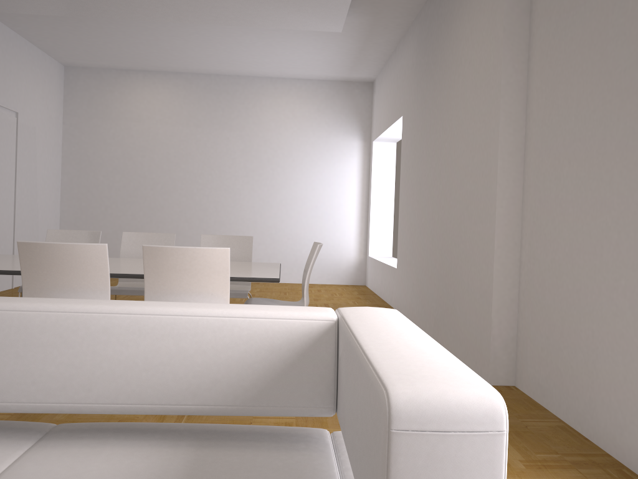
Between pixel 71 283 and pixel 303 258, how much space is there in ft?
21.5

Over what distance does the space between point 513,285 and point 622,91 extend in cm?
154

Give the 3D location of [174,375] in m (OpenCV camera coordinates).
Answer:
(-0.36, 0.37, 1.37)

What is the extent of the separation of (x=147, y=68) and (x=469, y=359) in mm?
7327

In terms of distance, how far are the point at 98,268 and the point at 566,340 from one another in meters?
2.65

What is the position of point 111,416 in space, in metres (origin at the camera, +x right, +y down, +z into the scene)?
(-1.12, 1.01, 2.98)

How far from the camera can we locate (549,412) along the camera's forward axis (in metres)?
3.29

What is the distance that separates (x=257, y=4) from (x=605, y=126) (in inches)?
159

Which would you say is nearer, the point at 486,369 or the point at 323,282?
the point at 486,369

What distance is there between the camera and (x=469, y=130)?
4.41 metres

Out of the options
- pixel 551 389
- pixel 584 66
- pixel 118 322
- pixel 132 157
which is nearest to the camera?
pixel 118 322

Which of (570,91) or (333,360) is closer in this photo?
(333,360)

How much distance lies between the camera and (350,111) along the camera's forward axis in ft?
31.2

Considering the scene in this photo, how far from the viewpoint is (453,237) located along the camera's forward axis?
4713 millimetres

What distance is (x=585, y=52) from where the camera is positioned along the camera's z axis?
306cm

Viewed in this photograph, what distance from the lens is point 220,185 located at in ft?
30.8

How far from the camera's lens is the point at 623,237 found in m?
2.66

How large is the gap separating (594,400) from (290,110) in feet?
24.4

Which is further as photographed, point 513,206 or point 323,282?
point 323,282

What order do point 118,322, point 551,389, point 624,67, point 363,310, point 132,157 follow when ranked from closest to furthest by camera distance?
1. point 118,322
2. point 363,310
3. point 624,67
4. point 551,389
5. point 132,157

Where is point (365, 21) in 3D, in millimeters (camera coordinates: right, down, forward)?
(558, -2477, 6636)

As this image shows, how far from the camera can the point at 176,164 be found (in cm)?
933

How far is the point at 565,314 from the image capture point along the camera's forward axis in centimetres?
318
